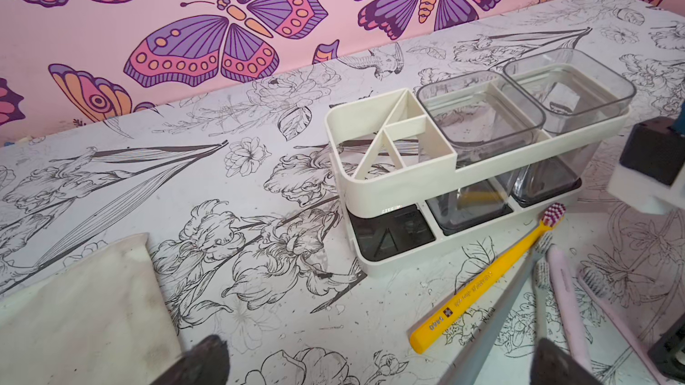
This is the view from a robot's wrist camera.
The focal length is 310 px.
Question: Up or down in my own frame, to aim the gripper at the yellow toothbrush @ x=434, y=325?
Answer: down

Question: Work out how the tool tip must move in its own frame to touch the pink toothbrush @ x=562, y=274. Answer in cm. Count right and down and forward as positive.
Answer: 15.3, 9.2, 13.2

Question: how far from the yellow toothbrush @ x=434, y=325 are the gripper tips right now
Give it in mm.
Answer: 146

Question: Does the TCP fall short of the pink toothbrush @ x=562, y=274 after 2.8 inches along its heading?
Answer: Yes.

